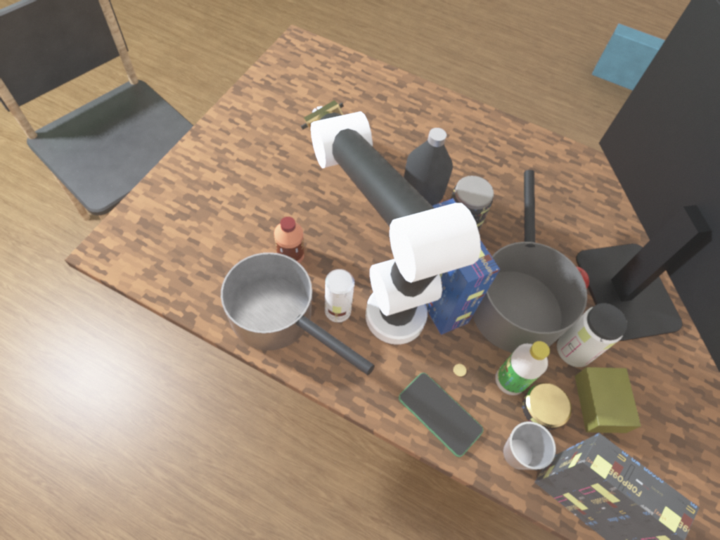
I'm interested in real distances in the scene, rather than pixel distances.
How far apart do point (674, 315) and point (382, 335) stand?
0.631 m

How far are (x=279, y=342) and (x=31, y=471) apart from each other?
1.185 m

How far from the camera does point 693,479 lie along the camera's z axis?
98.8 cm

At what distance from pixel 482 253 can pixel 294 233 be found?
1.229ft

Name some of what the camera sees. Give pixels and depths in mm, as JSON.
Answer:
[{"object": "jar", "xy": [592, 335], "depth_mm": 969}, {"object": "monitor", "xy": [669, 187], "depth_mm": 1005}]

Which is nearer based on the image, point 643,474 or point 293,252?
point 643,474

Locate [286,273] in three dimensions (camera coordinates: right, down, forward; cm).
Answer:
(-15.1, 0.7, 110.8)

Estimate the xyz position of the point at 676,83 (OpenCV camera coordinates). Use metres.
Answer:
(0.562, -0.332, 0.955)

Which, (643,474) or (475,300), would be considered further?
(475,300)

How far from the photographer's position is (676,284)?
40.17 inches

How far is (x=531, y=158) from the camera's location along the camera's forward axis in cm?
134.9

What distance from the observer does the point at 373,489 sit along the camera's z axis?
1708 millimetres

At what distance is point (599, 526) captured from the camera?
908mm

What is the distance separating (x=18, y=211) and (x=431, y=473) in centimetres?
186.0

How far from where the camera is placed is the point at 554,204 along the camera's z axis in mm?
1281

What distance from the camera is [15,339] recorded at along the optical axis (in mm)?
1872

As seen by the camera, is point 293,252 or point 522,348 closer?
point 522,348

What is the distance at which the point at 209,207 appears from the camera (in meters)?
1.213
